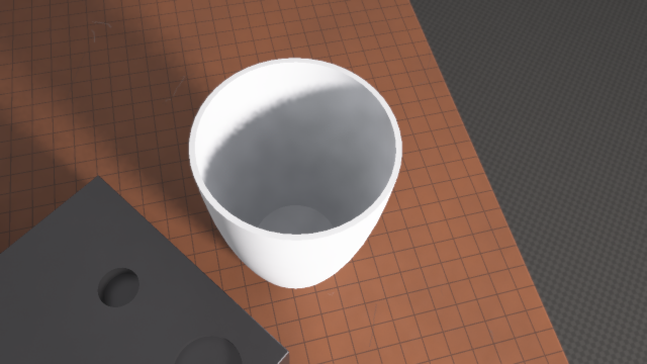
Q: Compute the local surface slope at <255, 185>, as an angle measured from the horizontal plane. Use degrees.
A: 79 degrees
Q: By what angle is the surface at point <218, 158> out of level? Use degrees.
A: 86 degrees
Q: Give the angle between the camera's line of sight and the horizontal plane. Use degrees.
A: 63 degrees
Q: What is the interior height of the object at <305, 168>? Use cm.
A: 13 cm
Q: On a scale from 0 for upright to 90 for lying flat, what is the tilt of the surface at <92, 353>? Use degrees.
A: 90 degrees
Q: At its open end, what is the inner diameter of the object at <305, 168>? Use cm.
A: 9 cm
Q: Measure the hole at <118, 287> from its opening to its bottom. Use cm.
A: 1 cm
